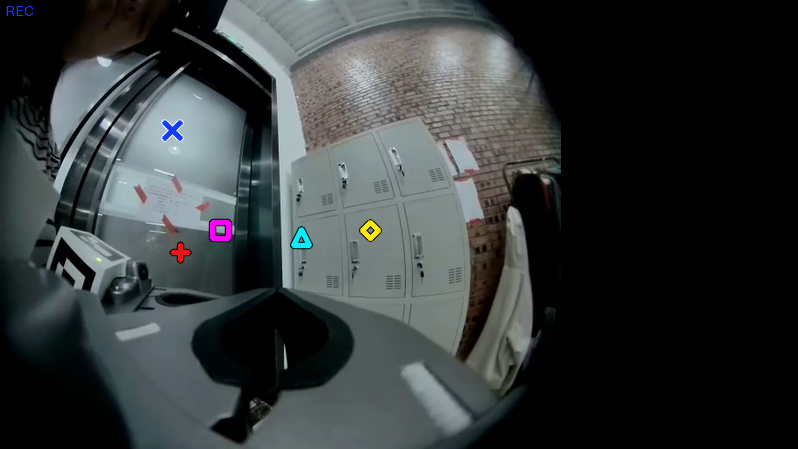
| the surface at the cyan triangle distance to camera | 79.0 cm |
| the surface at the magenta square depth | 69.6 cm |
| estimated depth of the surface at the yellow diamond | 55.3 cm |
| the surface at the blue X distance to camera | 53.1 cm |
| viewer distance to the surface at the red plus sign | 52.0 cm |
